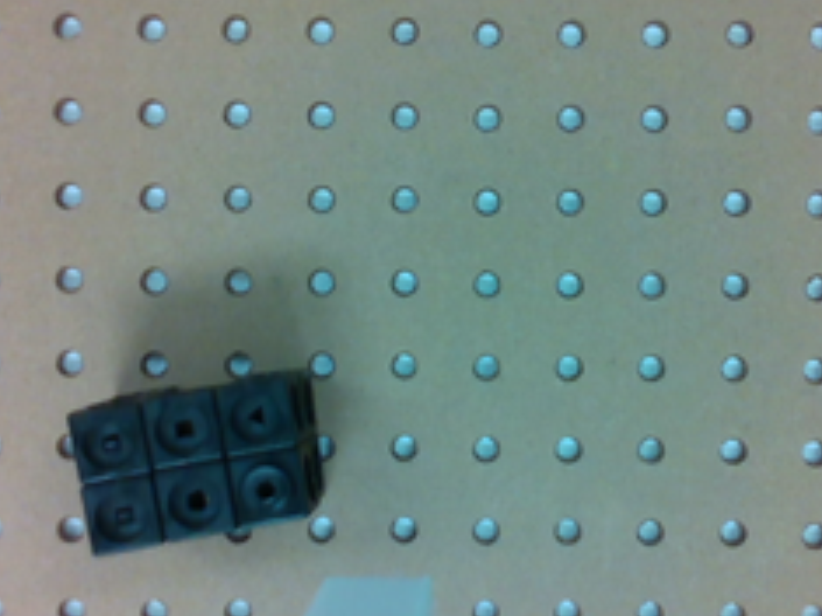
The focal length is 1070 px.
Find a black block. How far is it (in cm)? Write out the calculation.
Location: (124, 519)
Endpoints: (116, 479), (128, 548)
Size in pixels = √((128 − 116)² + (548 − 479)²) = 70 px
True size ≈ 1.9 cm
Depth = focal length × true size / size in pixels = 1070 × 1.9 / 70 = 29.0 cm
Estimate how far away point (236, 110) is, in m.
0.326
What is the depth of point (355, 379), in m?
0.329
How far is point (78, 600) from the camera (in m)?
0.330
